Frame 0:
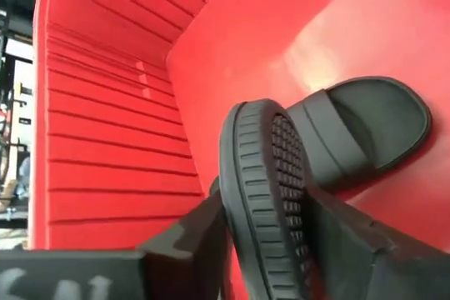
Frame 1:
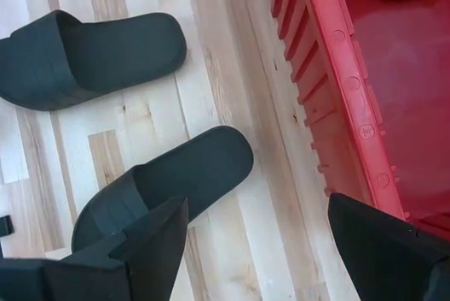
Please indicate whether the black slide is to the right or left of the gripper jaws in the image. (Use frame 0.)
right
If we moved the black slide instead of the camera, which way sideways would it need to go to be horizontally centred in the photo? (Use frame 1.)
right
